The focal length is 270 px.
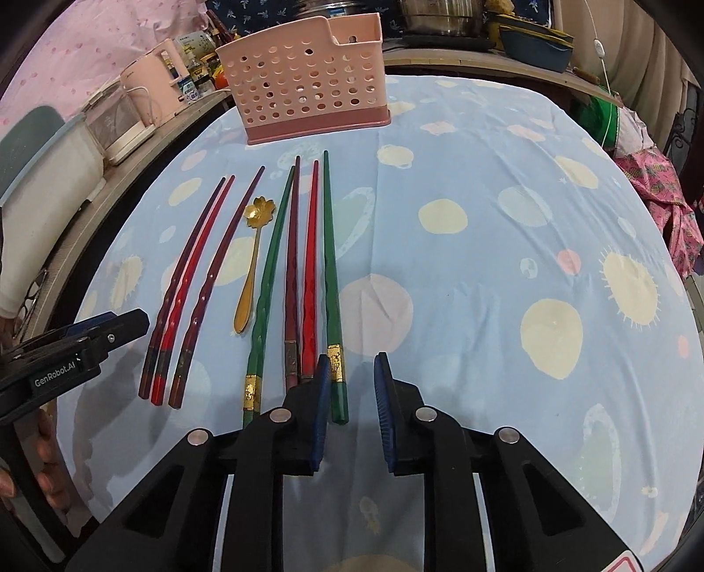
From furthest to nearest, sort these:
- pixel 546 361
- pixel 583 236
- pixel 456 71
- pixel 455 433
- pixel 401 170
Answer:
pixel 456 71, pixel 401 170, pixel 583 236, pixel 546 361, pixel 455 433

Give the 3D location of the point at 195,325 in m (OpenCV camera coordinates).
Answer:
(-0.109, 0.020, 0.164)

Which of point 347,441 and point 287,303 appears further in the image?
point 287,303

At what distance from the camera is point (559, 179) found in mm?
180

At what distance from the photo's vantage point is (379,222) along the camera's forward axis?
0.181 m

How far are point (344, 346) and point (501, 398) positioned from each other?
0.085 m

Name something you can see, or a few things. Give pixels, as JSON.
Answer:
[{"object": "pink kettle", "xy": [165, 75]}]

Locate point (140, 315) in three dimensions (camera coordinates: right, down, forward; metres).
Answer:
(-0.144, 0.014, 0.142)

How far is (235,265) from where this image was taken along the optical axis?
0.186 m

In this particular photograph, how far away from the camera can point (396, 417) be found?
3.11 inches

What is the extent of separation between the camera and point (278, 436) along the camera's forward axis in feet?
0.226

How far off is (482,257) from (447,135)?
164 millimetres

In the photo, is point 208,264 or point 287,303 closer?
point 287,303

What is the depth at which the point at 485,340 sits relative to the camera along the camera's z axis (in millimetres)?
127

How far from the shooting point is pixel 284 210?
204mm

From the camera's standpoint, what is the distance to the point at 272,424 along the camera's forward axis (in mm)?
71

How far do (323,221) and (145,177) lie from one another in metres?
0.410

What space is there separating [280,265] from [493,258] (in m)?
0.138
